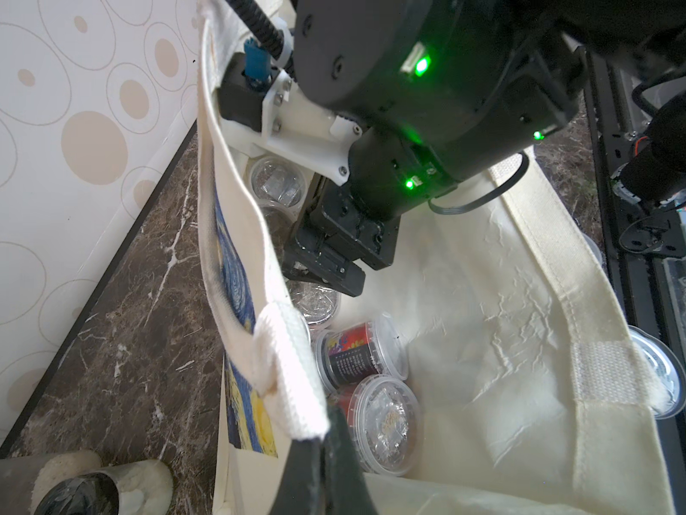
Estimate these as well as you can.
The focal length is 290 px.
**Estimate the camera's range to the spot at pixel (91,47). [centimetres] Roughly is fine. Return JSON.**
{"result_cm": 40}

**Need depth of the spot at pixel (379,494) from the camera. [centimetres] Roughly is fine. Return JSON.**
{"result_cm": 18}

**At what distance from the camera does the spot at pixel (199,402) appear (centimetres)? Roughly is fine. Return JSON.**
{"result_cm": 36}

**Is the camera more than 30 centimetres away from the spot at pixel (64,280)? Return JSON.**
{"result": true}

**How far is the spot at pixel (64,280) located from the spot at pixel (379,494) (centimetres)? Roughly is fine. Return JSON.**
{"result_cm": 52}

